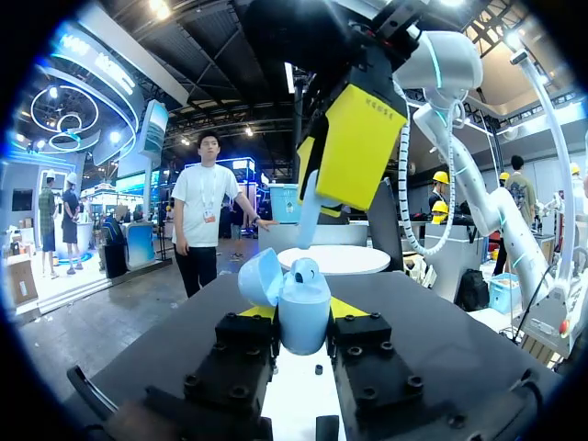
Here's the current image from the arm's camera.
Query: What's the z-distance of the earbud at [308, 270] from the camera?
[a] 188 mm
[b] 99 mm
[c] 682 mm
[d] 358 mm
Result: b
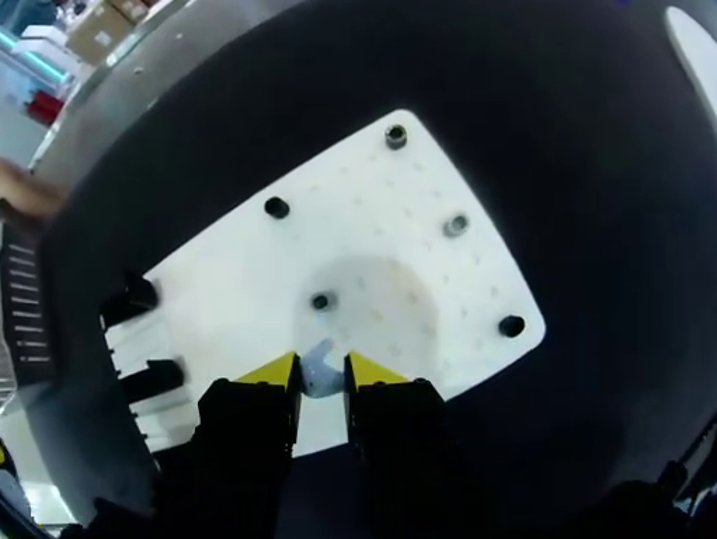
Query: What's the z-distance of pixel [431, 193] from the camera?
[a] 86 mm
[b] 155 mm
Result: b
